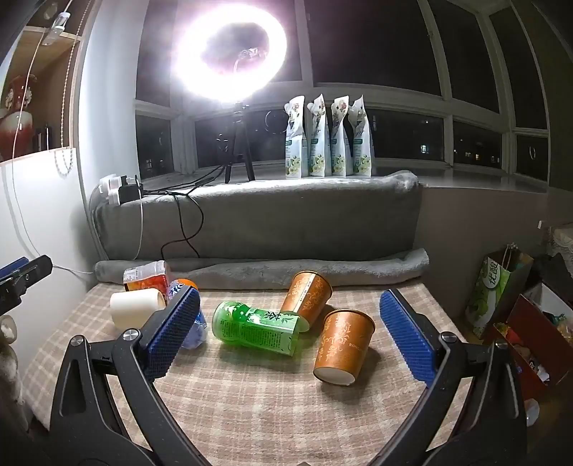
Query: How far away does the spot at pixel 304,58 sit from the point where this was shot in centimetres? Roughly is fine. Digits only.
Result: 94
Query: Order the checked desk near 271,412 and the spot at pixel 256,66 by distance to the camera: which is closest?
Result: checked desk near 271,412
Query: Between the spot at pixel 465,294 and the spot at pixel 179,109, how much farther out is the latter in centimetres? Roughly is fine. Digits only.
Result: 52
Query: Depth reading at the spot at pixel 454,129 in centimetres? Roughly is fine. Digits only.
Result: 101
Query: The spot at pixel 294,219 closer than 30 centimeters to the lens? (Y/N)
Result: N.
Query: From where this photo was taken, how far away is the spot at pixel 309,101 in centimetres? Roughly is fine. Digits only.
Result: 103
Query: How long would a straight line from the spot at pixel 465,294 to the checked desk near 271,412 be in centimetres? Roughly is fine. Digits only.
Result: 65
